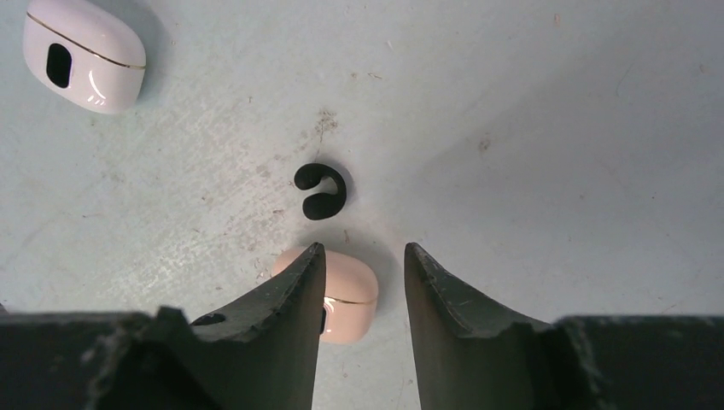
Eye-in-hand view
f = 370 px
[INFO] the white case located at (x=83, y=55) distance to camera (millimeters): 158
[INFO] the loose black earbud located at (x=324, y=207) distance to camera (millimeters): 174
[INFO] the table located at (x=554, y=128) distance to camera (millimeters): 150
[INFO] the closed beige case located at (x=346, y=295) distance to camera (millimeters): 166
[INFO] the spot at pixel (x=333, y=296) distance to camera (millimeters): 167
